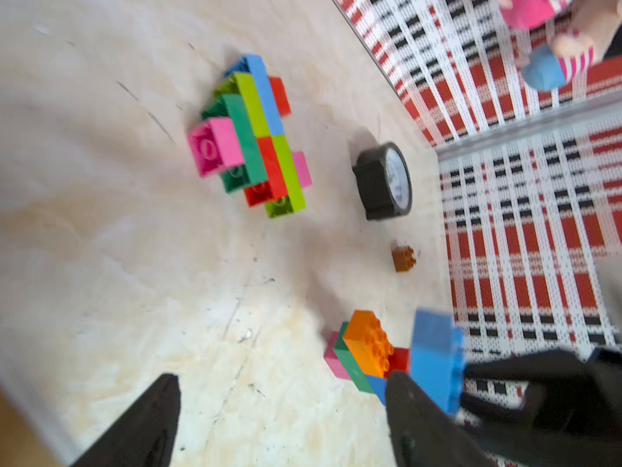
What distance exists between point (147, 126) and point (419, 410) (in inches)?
8.07

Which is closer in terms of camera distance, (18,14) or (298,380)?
(18,14)

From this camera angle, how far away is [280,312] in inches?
10.38

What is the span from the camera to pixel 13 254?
0.123 metres

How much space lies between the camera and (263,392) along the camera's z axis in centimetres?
23.7

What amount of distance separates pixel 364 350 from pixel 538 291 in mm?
629

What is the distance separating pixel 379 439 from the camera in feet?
1.221

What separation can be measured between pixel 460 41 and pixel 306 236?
1.793 feet

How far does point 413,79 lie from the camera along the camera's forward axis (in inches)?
26.78

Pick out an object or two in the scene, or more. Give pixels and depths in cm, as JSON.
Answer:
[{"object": "black clock", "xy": [384, 183], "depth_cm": 40.4}, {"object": "held blue block", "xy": [433, 362], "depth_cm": 15.6}, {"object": "partly built multicoloured block assembly", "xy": [252, 137], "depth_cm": 22.0}, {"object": "brown block", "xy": [403, 259], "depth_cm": 47.6}]

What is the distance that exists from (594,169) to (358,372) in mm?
746

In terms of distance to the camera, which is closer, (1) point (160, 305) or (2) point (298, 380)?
(1) point (160, 305)

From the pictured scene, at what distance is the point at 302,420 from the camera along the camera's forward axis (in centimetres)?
26.9

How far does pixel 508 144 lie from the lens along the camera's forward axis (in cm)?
81.2

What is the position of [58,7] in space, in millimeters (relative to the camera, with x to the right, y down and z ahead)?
(-146, -122, 149)

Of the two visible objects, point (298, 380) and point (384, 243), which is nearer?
point (298, 380)

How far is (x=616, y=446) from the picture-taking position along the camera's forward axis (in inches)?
5.90

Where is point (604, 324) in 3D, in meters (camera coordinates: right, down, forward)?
(0.566, 0.163, 0.637)
